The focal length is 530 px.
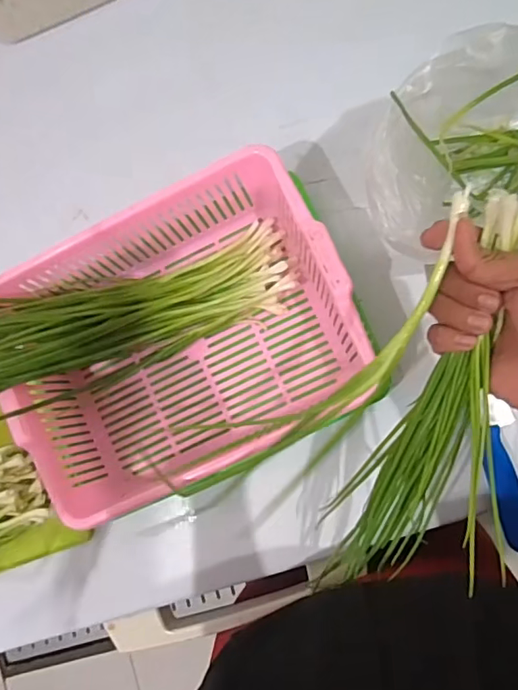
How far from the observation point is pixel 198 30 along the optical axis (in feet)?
1.99

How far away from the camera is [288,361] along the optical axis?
53.2 cm

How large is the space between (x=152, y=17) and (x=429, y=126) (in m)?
0.35

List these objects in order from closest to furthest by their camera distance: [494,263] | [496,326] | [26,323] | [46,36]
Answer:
1. [494,263]
2. [496,326]
3. [26,323]
4. [46,36]

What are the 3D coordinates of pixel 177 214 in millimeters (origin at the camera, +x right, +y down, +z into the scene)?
(-77, -124, 524)

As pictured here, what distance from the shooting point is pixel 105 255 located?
541 mm

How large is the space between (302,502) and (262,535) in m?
0.05

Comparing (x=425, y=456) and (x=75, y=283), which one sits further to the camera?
(x=75, y=283)

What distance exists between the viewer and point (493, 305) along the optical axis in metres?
0.32

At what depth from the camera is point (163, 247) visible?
0.55 metres

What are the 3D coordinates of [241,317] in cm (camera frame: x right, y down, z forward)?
(-1.7, -2.6, 53.7)

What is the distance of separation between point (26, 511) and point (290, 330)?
1.077 feet

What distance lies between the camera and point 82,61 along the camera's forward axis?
63.0 centimetres

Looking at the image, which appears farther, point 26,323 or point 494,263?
point 26,323

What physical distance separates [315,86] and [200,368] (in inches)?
13.80

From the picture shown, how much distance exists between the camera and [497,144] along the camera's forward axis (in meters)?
0.51

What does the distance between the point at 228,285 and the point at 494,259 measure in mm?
281

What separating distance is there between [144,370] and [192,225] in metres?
0.16

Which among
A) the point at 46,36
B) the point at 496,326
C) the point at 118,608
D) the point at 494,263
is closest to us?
the point at 494,263

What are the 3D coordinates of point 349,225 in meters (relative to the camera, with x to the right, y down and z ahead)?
(0.094, -0.122, 0.547)

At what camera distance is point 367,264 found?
53.6cm

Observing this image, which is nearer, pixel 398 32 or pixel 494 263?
pixel 494 263

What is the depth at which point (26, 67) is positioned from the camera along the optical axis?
2.089 ft
